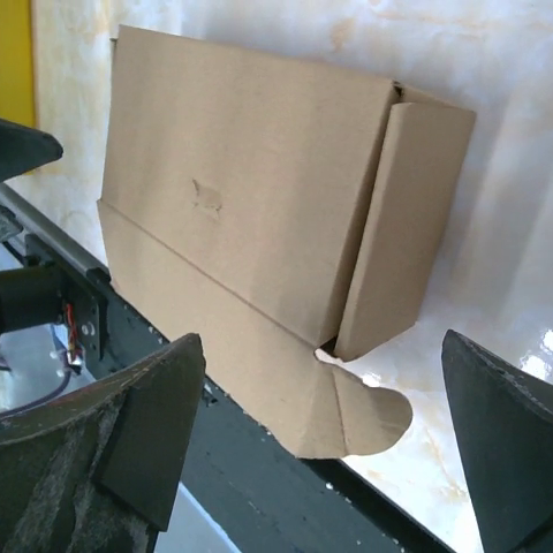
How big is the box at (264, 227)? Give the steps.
True span ≈ 13.6 cm
Opposite edges: (229, 393), (300, 60)
Span in pixels = √((300 - 229)² + (393 - 60)²) = 340 px
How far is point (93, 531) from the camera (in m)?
0.078
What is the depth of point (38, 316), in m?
0.451
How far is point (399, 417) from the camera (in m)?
0.158
